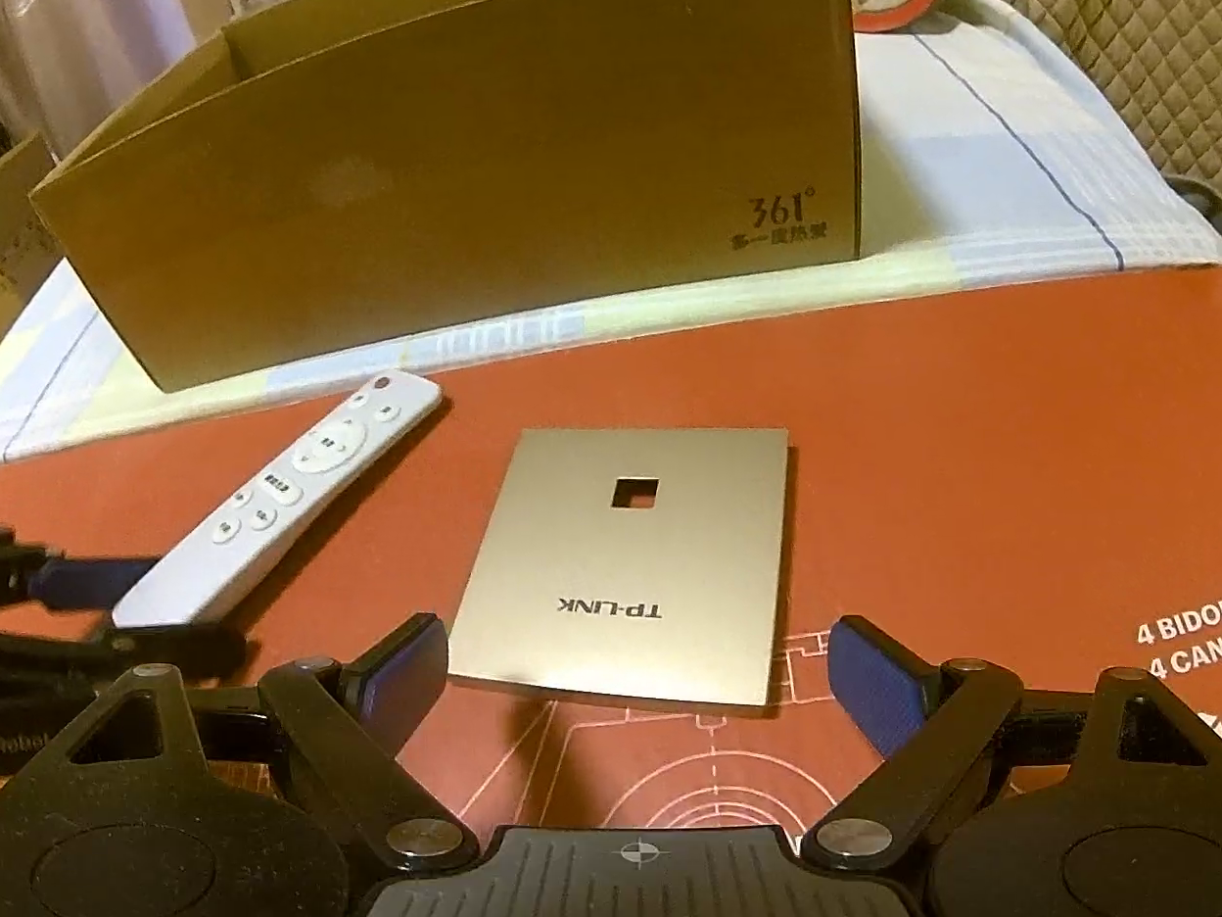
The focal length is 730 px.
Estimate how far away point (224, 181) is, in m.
0.225
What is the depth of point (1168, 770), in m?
0.057
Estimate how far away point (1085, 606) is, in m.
0.164
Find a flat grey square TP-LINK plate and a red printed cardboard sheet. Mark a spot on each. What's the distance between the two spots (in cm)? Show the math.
Flat grey square TP-LINK plate: pixel (640, 557), depth ≈ 19.4 cm
Red printed cardboard sheet: pixel (1031, 459), depth ≈ 19.8 cm
Difference in the image plane ≈ 12.0 cm
Depth difference = 19.8 - 19.4 = 0.4 cm
Distance = sqrt(difference in the image plane^2 + depth difference^2) = sqrt(12.0^2 + 0.4^2) = 12.0 cm
